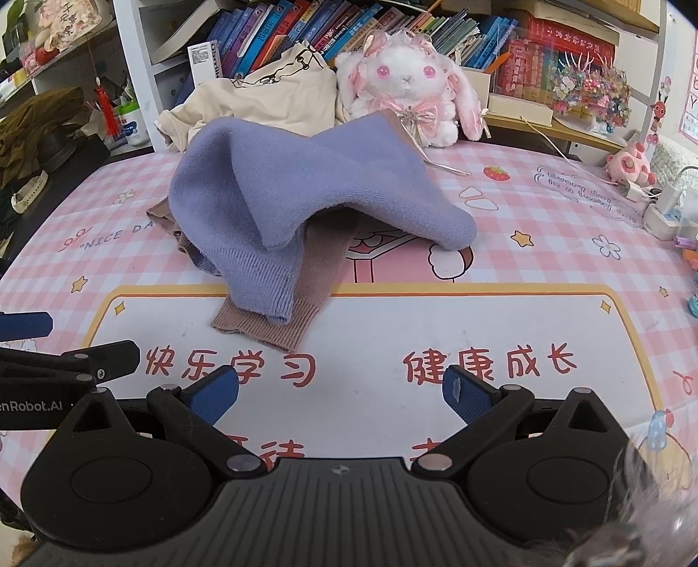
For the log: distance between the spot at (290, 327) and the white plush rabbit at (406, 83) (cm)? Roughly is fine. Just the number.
34

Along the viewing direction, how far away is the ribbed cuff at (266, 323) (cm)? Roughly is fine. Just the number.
23

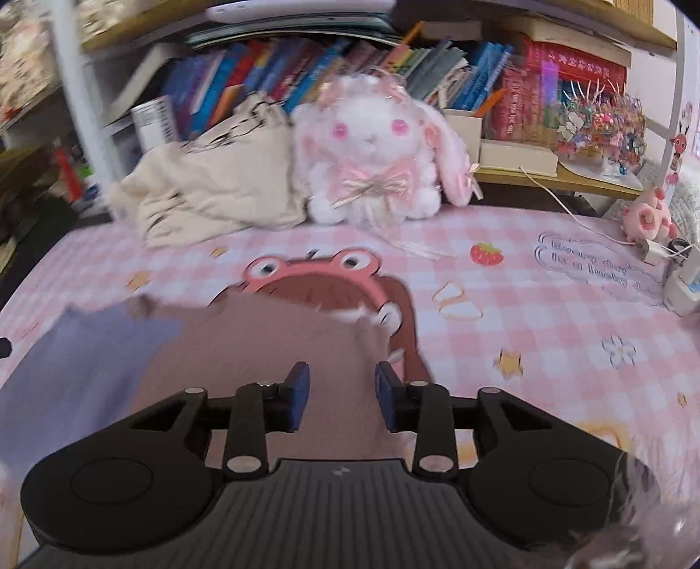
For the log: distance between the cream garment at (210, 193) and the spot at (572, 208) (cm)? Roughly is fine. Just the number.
52

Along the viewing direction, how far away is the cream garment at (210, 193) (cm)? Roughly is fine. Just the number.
39

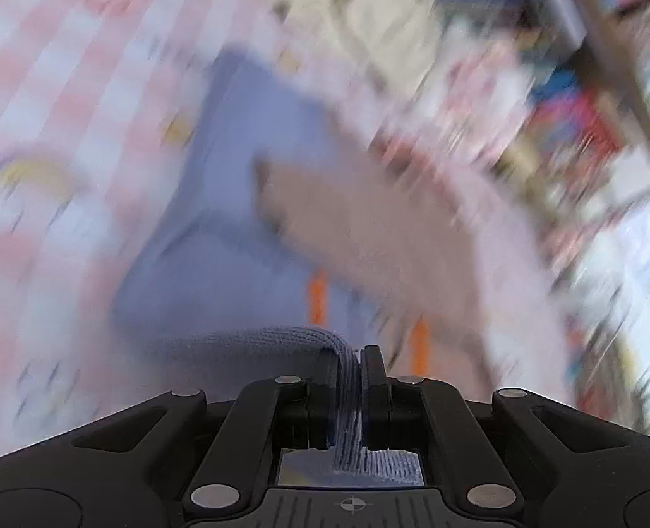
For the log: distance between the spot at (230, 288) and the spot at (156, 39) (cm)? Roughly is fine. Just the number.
21

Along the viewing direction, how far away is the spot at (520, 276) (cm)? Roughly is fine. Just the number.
70

